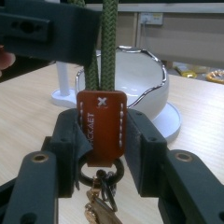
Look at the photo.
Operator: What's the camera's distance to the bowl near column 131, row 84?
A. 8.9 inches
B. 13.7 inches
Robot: B.
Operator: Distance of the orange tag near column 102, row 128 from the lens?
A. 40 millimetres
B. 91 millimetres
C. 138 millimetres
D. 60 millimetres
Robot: B.
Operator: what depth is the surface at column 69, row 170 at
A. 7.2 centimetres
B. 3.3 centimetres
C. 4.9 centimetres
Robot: A.
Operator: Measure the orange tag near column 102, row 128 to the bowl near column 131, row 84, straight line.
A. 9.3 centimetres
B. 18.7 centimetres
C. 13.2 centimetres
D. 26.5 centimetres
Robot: D.
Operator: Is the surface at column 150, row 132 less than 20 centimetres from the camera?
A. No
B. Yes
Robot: B.
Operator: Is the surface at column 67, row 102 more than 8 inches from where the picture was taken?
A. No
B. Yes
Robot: B.
